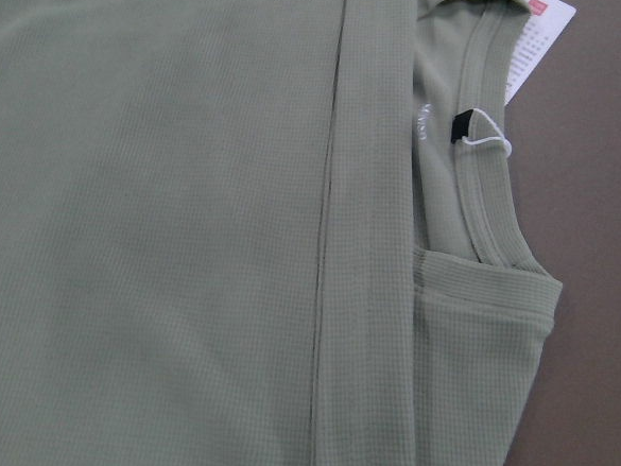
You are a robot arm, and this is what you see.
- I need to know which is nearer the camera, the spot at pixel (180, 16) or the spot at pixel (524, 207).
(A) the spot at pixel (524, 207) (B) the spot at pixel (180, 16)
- A
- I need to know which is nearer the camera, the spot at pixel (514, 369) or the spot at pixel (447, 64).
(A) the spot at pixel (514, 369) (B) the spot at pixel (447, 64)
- A
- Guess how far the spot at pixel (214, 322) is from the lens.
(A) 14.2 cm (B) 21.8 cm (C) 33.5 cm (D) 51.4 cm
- B
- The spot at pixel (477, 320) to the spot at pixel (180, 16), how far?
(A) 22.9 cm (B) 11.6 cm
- A
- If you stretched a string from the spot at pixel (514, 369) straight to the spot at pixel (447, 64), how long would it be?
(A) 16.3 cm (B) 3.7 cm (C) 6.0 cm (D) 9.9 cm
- A
